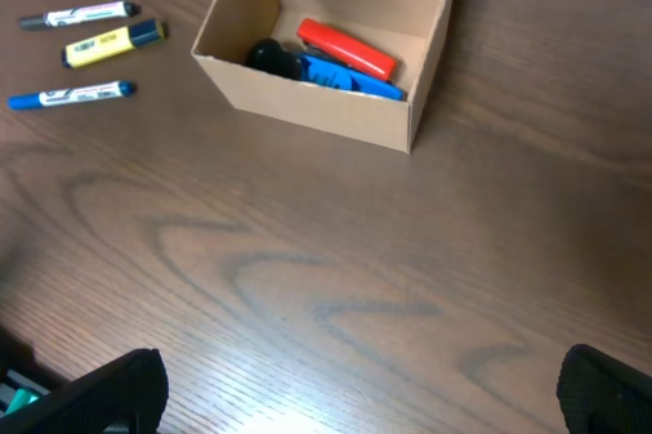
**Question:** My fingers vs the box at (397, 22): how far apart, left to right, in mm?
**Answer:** 37 right

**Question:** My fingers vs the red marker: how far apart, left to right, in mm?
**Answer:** 36 left

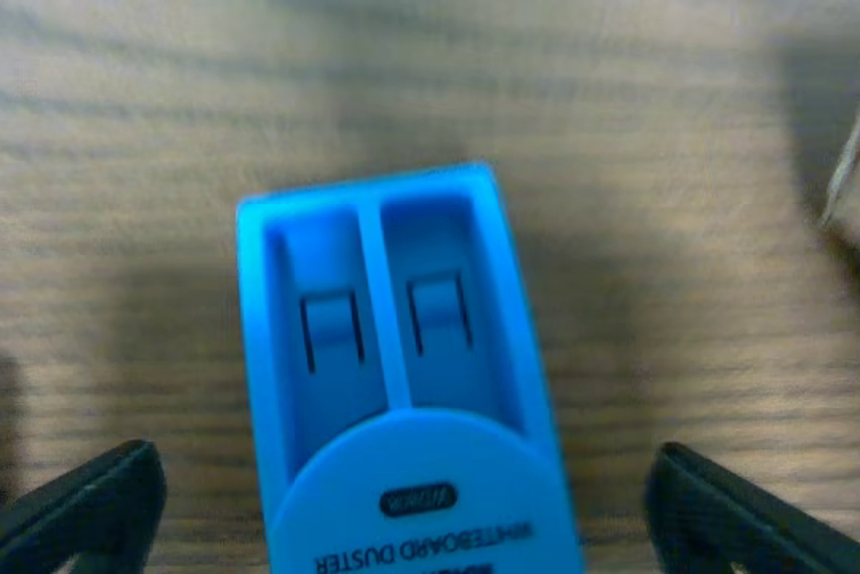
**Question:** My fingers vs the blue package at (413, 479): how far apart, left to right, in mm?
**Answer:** 3 right

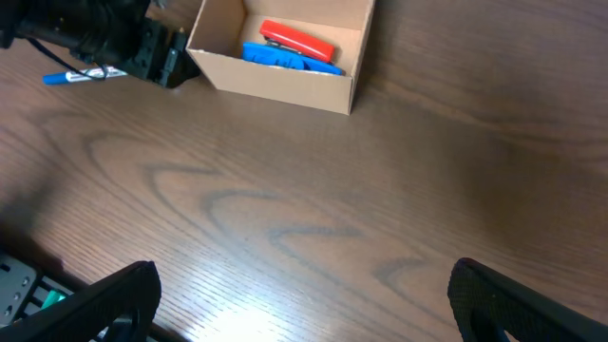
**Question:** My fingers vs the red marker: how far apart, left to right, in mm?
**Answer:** 33 left

